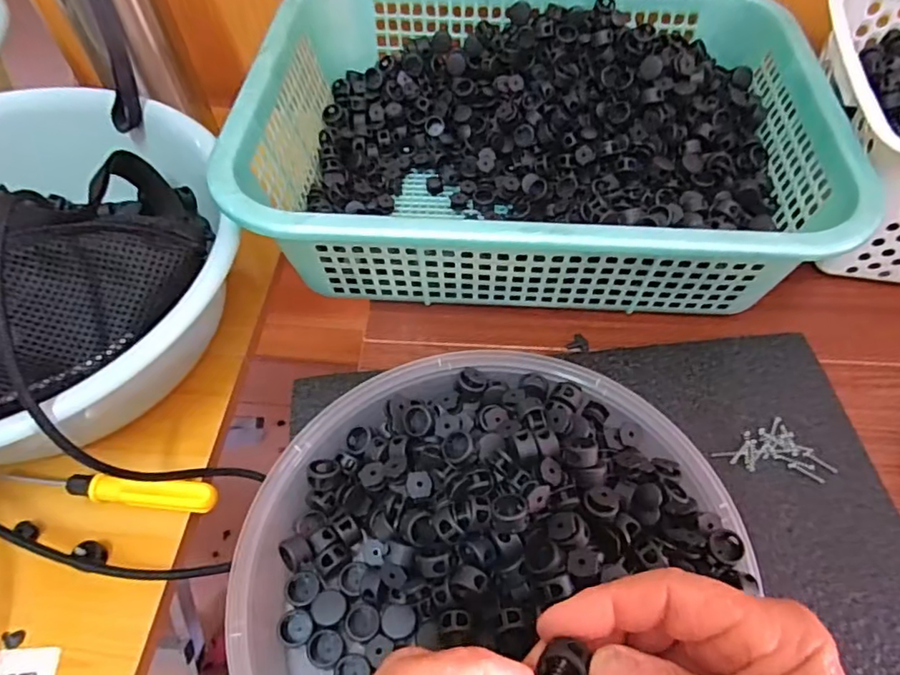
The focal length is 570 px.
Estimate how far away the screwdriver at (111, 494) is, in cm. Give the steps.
Opposite edges: (8, 478), (217, 495)
True span parallel to the image plane ≈ 13.1 cm
Span in pixels = √((217 - 8)² + (495 - 478)²) = 210 px
Distance from the camera = focal length · true span / span in pixels = 570 · 13.1 / 210 = 35.6 cm
